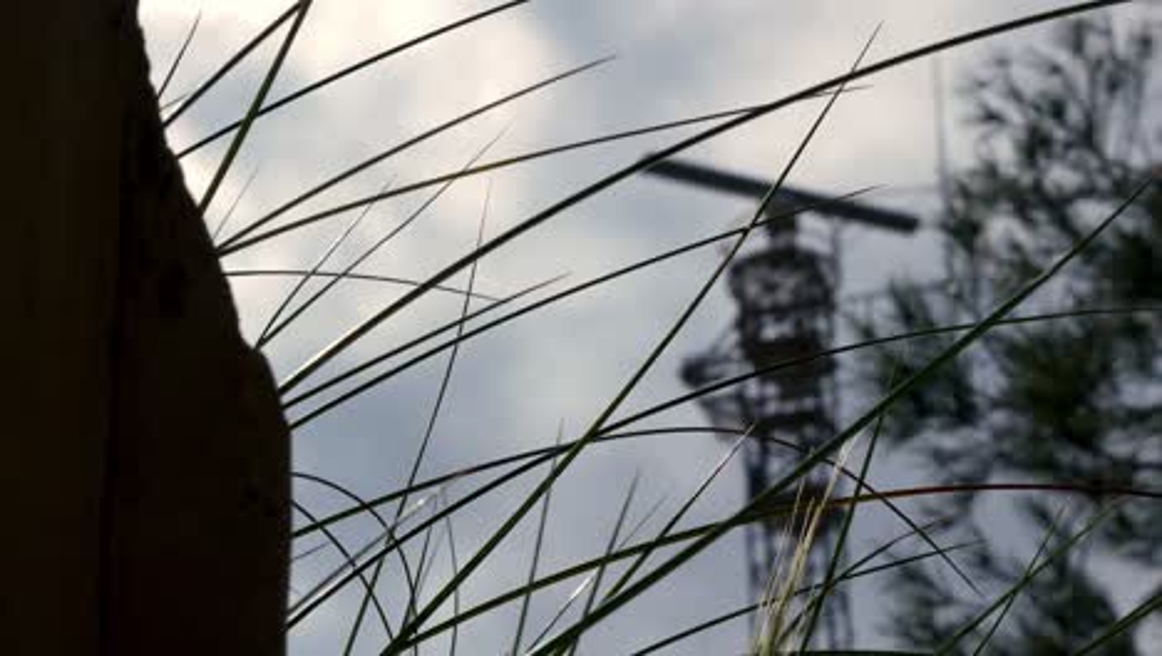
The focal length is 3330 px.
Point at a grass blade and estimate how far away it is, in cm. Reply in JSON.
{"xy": [502, 165], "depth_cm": 132.6}
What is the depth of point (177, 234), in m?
1.133
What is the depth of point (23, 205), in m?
1.056
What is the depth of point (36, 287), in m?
1.058
